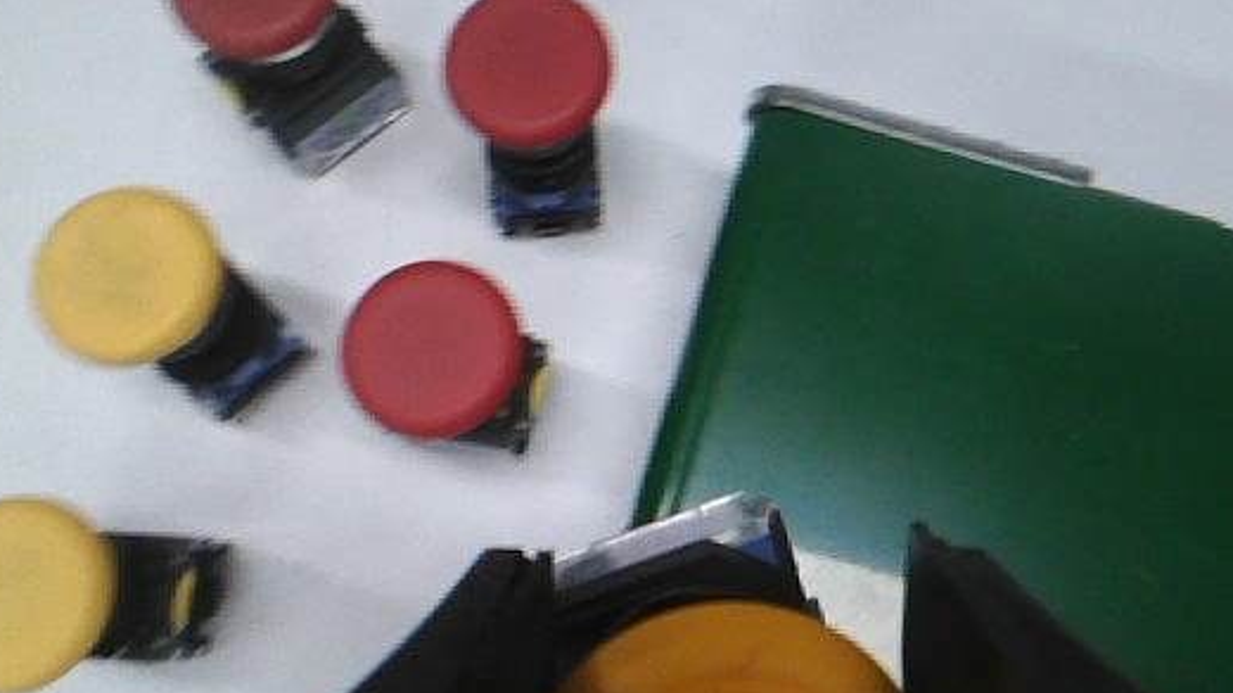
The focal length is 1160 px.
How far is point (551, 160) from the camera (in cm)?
28.8
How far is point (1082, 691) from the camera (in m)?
0.091
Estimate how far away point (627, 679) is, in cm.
10.8
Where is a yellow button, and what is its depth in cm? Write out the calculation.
Position in the image: (131, 276)
Opposite edges: (90, 201), (165, 351)
Apparent span = sqrt((165 - 90)^2 + (351 - 201)^2) = 168 px
Physical span ≈ 3.7 cm
Distance from the camera = focal length * physical span / apparent span = 1160 * 3.7 / 168 = 25.5 cm
